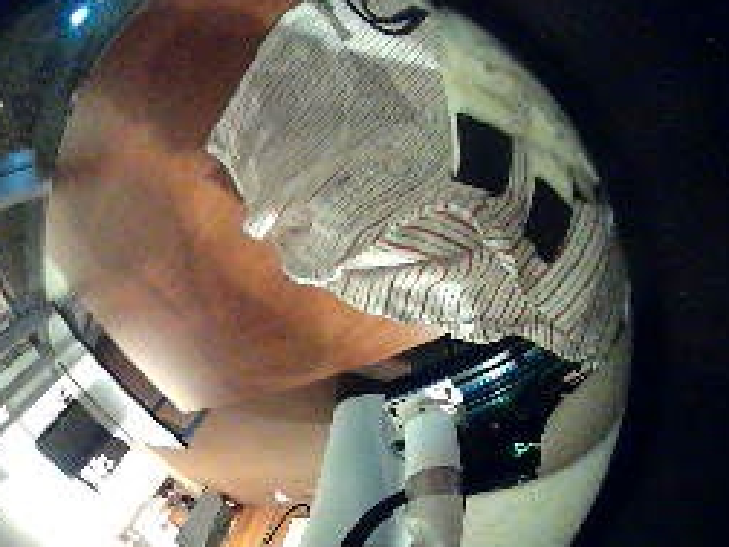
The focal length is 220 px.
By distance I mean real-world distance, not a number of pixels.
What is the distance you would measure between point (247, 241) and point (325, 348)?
0.164m

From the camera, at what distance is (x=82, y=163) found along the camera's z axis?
0.134m

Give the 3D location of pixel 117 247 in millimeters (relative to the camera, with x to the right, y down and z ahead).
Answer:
(-358, -74, 190)

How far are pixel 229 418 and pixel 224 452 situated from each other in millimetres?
1087

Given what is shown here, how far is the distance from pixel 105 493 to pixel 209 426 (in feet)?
16.298

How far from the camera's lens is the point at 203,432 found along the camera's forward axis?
1.563 metres

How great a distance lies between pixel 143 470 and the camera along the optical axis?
1.971 meters

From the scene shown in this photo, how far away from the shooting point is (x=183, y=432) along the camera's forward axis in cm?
46.5

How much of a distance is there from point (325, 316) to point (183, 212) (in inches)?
8.42

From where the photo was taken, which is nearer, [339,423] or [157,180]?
[157,180]

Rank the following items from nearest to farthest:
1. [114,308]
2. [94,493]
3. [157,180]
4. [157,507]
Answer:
[157,180] < [114,308] < [94,493] < [157,507]

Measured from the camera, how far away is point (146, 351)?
261mm

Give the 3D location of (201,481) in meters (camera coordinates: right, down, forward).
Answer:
(-2.992, 4.619, 2.337)

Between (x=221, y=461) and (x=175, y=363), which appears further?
(x=221, y=461)

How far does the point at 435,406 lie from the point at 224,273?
1.326 ft

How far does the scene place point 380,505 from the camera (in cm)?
26.9

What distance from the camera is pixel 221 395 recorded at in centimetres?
30.1

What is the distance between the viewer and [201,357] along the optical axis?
269 mm

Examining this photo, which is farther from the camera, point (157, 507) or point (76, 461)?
point (157, 507)

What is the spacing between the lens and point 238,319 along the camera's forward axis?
0.249 metres

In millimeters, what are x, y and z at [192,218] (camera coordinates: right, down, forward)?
(-186, -78, 200)

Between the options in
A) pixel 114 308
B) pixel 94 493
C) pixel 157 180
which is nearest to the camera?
pixel 157 180

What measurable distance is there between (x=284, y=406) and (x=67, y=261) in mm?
1589
